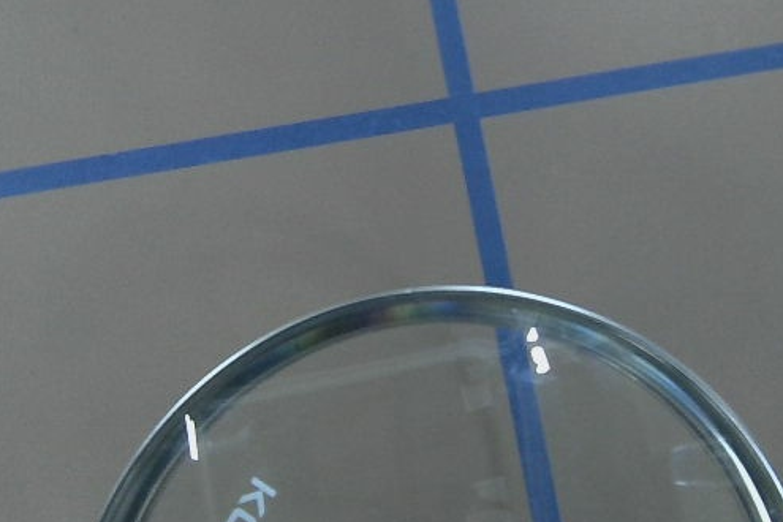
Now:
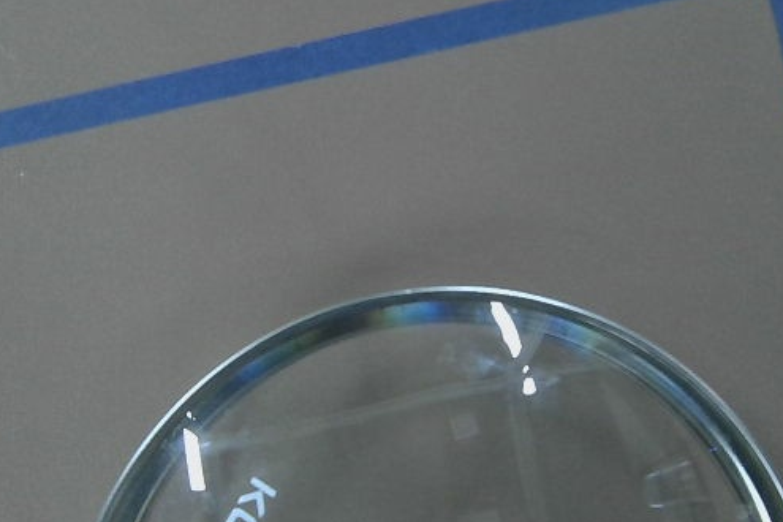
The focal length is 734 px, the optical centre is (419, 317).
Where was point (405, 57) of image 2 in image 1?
[193, 164]
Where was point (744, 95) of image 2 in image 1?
[435, 204]
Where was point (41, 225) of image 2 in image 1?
out of view
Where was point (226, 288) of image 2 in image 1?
[48, 325]
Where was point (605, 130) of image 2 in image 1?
[335, 223]
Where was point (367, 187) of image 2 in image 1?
[159, 256]
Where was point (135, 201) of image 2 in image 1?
out of view
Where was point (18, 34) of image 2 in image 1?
out of view
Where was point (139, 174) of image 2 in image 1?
out of view
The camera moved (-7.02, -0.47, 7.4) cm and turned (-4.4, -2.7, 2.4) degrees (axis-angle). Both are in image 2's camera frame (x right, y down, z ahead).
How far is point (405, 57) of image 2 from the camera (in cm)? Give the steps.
Same point in image 1: (193, 164)
Lens distortion: small
With the camera's turn undone = (193, 164) rotated by (4.4, 2.7, -2.4) degrees = (219, 116)
Parallax in x = 219 − 405 = -186 px
Pixels from centre = 219 − 419 = -200 px
Depth = (focal length × move right − pixels from centre × move ahead) ÷ parallax = (734 × (-7.02) − (-200) × 7.4) ÷ (-186) = (-5152.68 − (-1480)) ÷ (-186) = -3672.68 ÷ (-186) = 19.7 cm
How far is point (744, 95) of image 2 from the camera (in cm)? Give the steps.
Same point in image 1: (435, 204)
Lens distortion: small
With the camera's turn undone = (435, 204) rotated by (4.4, 2.7, -2.4) degrees = (464, 144)
Parallax in x = 464 − 744 = -280 px
Pixels from centre = 464 − 419 = 45 px
Depth = (focal length × move right − pixels from centre × move ahead) ÷ parallax = (734 × (-7.02) − 45 × 7.4) ÷ (-280) = (-5152.68 − 333) ÷ (-280) = -5485.68 ÷ (-280) = 19.6 cm
